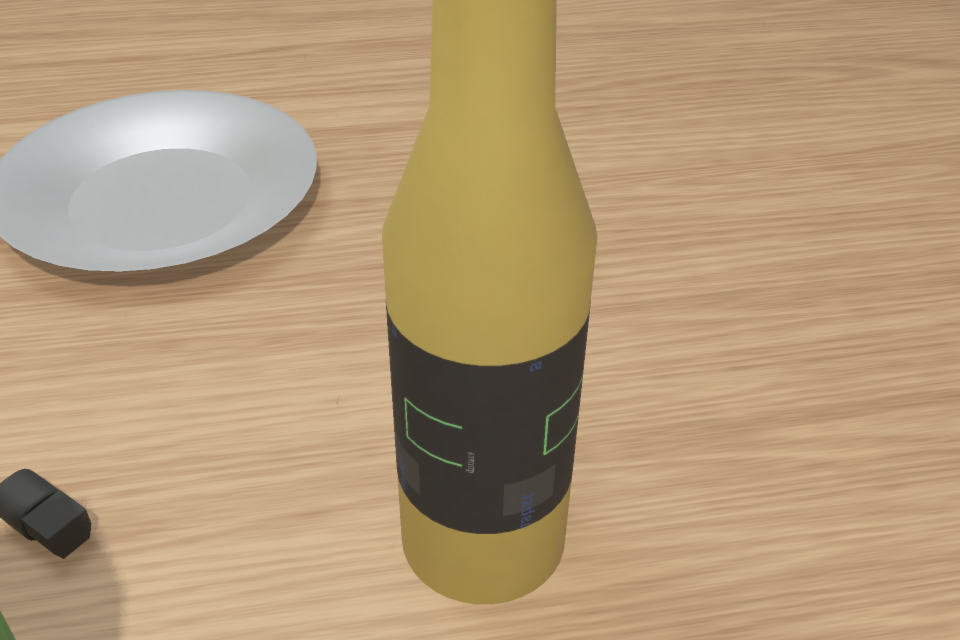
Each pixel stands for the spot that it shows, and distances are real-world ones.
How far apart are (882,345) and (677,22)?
320mm

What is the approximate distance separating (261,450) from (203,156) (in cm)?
21.5

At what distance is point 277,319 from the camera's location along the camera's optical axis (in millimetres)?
469

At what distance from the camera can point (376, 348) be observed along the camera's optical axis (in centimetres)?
45.5

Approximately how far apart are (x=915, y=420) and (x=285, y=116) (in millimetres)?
349

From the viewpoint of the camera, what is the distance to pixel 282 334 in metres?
0.46

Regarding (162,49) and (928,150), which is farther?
(162,49)

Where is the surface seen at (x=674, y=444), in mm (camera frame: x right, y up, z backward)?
(78, -50, -415)

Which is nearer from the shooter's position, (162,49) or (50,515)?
(50,515)

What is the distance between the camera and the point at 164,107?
0.57 metres

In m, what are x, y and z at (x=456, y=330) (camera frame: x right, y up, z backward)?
(-0.006, -0.003, -0.276)

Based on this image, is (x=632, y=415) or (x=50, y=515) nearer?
(x=50, y=515)

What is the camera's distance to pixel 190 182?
1.778ft

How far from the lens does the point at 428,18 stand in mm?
696

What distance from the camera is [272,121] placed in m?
0.56

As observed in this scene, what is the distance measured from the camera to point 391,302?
0.29 metres

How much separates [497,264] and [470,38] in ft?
0.19
